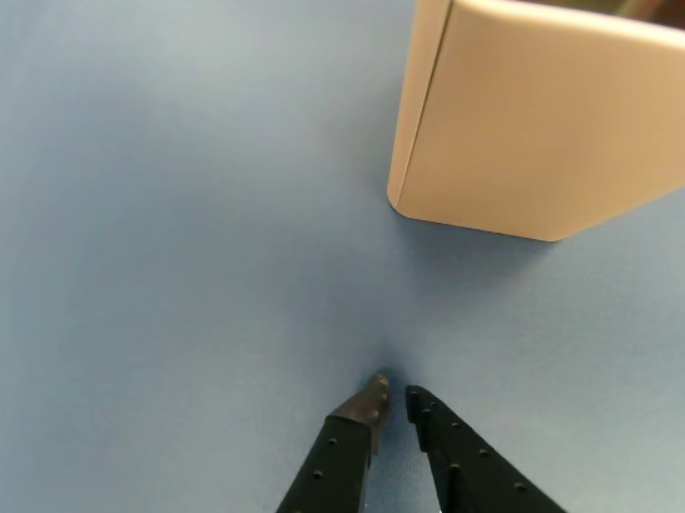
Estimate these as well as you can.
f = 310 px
From where the picture was taken, pixel (544, 416) is about 13.1 centimeters away.
Looking through the camera, pixel (306, 178) is about 14.3 centimeters away.
The segment joining pixel (506, 279) and pixel (306, 178) has a length of 10.1 centimeters.
In this image, the depth of pixel (506, 279) is roughly 13.6 centimeters.
